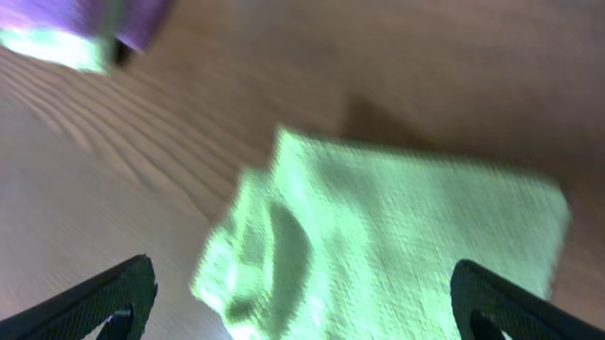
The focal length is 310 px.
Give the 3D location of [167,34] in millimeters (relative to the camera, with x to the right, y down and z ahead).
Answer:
(-122, -124, 282)

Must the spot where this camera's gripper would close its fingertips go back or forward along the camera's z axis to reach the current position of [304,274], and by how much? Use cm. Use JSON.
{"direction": "forward", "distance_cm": 5.9}

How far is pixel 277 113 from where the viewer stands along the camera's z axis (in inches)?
8.88

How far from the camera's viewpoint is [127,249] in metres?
0.266

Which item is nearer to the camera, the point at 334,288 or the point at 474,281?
the point at 474,281

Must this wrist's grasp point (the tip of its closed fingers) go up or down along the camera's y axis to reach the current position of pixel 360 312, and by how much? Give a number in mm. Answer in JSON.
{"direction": "down", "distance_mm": 32}

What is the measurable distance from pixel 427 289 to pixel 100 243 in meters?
0.281

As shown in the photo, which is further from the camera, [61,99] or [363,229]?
[61,99]

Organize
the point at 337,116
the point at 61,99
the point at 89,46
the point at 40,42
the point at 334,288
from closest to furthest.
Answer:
the point at 334,288 < the point at 337,116 < the point at 89,46 < the point at 40,42 < the point at 61,99

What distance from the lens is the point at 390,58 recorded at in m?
0.199

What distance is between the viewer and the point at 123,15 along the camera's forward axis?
272 millimetres

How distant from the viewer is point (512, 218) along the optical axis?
0.426 ft

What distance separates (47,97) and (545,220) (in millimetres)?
458

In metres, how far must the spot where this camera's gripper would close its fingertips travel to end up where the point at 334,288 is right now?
0.061

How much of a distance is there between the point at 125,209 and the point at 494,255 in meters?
0.279

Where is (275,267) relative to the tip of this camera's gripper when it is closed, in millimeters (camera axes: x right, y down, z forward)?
(-12, 16, 61)

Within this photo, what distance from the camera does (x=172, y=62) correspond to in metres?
0.274

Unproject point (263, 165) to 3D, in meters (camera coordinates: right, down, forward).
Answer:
(-0.027, -0.002, 0.224)

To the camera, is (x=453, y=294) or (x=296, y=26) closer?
(x=453, y=294)

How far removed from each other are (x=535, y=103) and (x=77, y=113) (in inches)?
15.47

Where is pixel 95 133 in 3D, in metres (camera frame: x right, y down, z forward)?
(-0.203, -0.035, 0.302)

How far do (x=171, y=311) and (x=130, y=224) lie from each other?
0.084 metres

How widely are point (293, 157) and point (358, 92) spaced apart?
77 millimetres

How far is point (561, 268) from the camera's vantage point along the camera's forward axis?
0.496 feet

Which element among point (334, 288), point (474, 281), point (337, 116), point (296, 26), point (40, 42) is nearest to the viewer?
point (474, 281)

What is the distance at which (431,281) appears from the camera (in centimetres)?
13.3

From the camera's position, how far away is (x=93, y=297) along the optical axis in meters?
0.069
